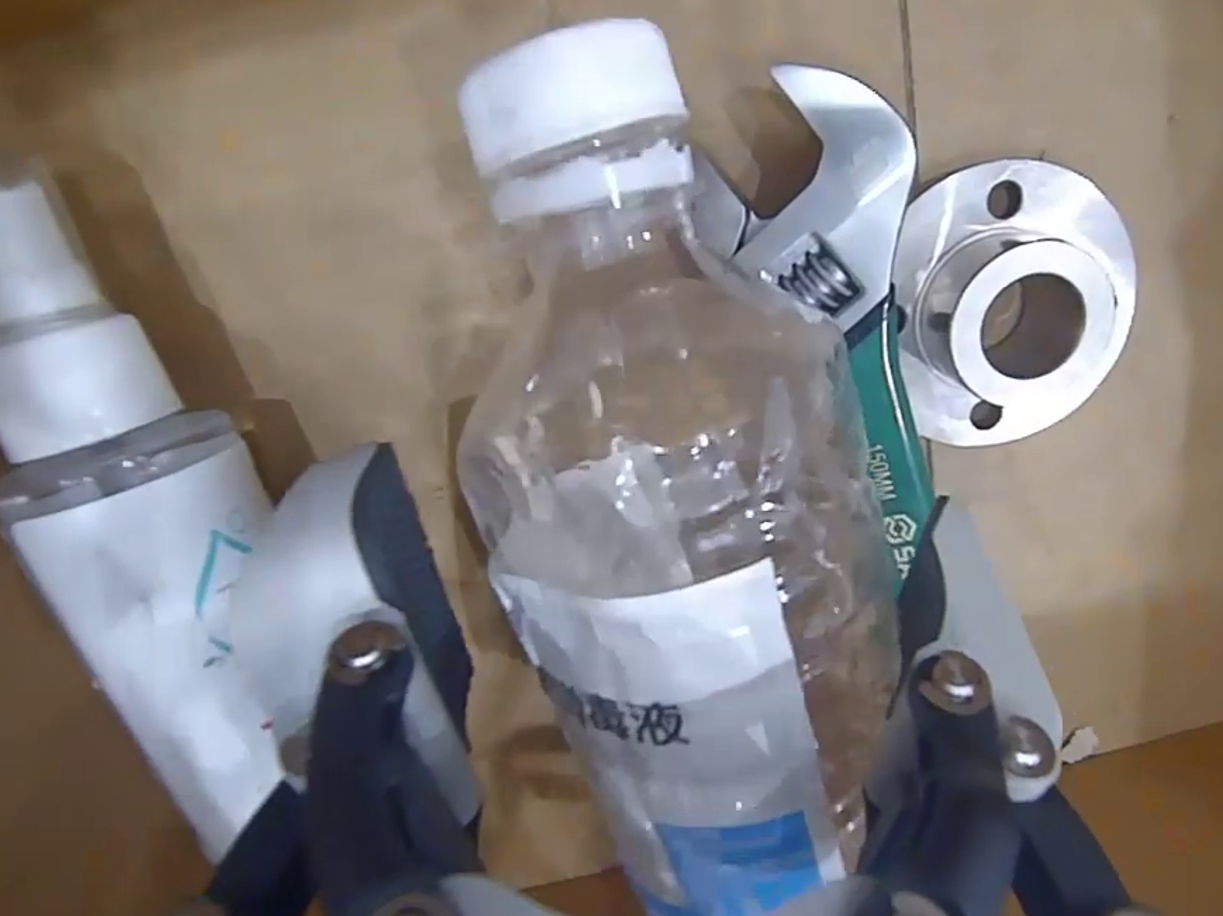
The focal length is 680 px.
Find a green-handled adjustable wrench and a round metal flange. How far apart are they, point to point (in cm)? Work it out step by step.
Green-handled adjustable wrench: at (825, 249), depth: about 12.8 cm
Round metal flange: at (1012, 270), depth: about 12.7 cm
Gap in the image plane: about 3.6 cm
Depth gap = 12.8 - 12.7 = 0.1 cm
Total distance = sqrt(gap in the image plane^2 + depth gap^2) = sqrt(3.6^2 + 0.1^2) = 3.6 cm
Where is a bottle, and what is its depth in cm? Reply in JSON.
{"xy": [663, 445], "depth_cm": 9.1}
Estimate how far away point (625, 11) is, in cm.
11.7
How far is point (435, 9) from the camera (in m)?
0.114
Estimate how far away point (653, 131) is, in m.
0.095
